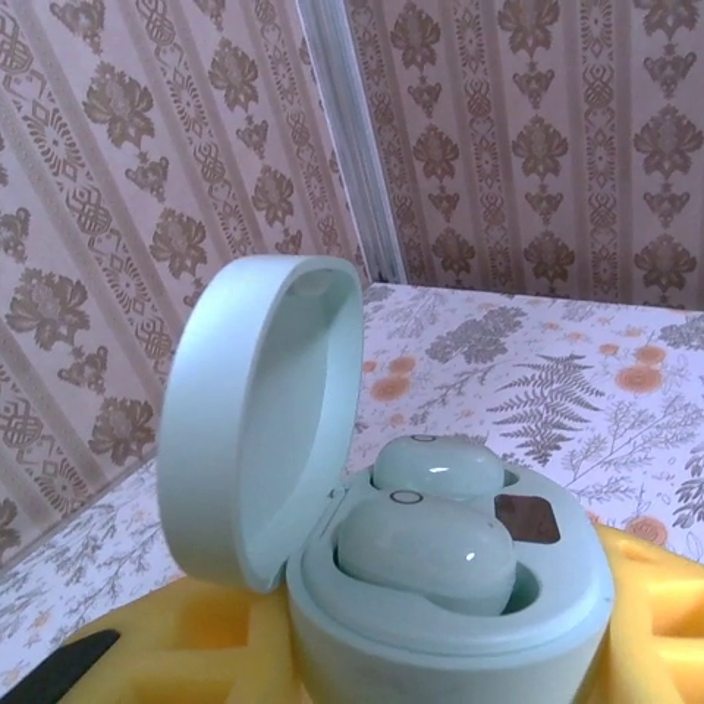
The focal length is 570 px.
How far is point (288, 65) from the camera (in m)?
0.678
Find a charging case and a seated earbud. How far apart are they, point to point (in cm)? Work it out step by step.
Charging case: at (235, 484), depth: about 5.1 cm
Seated earbud: at (434, 549), depth: about 6.2 cm
Difference across the image: about 2.0 cm
Depth difference = 6.2 - 5.1 = 1.1 cm
Distance = sqrt(difference across the image^2 + depth difference^2) = sqrt(2.0^2 + 1.1^2) = 2.3 cm
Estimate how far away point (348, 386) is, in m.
0.101
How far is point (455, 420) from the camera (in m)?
0.516
